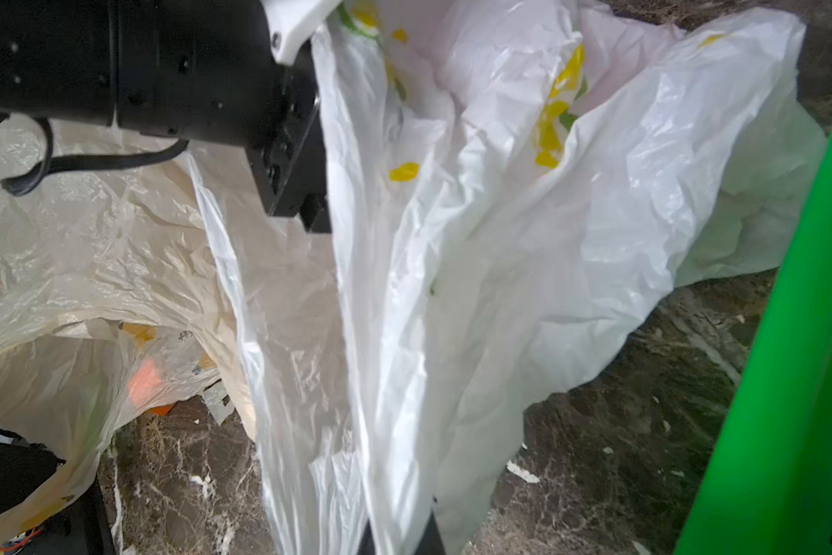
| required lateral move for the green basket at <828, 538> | right |
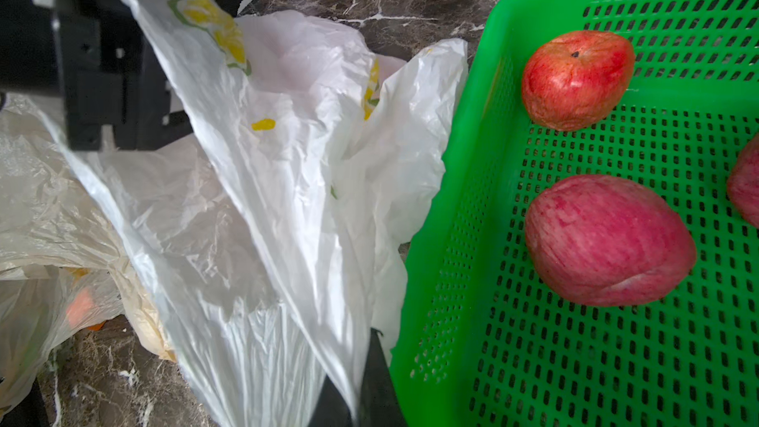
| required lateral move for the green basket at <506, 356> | right |
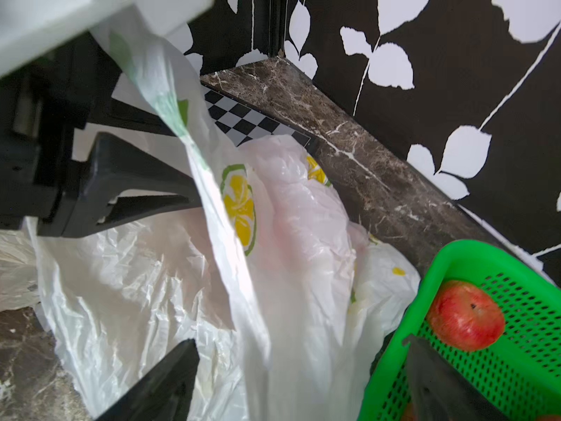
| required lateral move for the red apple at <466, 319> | right |
